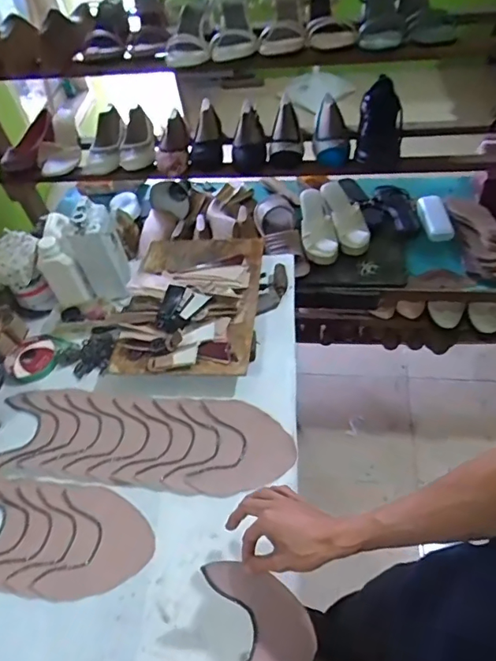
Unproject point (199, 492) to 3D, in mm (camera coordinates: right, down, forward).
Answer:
(-79, 261, 772)

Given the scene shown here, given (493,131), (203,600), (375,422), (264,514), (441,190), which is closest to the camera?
(264,514)

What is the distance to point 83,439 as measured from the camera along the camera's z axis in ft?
2.787

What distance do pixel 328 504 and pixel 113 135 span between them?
1.203 m

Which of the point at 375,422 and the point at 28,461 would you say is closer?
the point at 28,461

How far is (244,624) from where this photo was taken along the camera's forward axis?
652mm

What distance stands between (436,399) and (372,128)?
1020 millimetres

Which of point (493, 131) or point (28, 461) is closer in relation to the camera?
point (28, 461)

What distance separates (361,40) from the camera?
36.32 inches

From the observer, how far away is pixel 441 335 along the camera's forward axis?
1438 millimetres

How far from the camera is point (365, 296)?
1.236 m

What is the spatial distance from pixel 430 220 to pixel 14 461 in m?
1.114

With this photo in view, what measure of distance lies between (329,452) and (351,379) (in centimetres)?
31.3

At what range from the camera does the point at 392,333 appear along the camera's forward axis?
1.486 metres

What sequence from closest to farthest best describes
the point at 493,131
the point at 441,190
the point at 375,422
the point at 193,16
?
the point at 193,16, the point at 493,131, the point at 441,190, the point at 375,422

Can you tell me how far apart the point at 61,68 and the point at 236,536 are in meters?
0.974

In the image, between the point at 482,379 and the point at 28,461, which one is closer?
the point at 28,461

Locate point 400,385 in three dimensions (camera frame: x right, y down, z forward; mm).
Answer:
(557, 202, 1755)

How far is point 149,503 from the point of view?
30.40 inches

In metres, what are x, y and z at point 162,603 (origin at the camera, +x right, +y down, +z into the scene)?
(-0.123, 0.390, 0.678)

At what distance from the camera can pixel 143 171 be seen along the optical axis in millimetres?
1158

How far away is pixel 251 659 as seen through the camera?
575 millimetres

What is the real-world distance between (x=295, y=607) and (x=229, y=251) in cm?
71.2
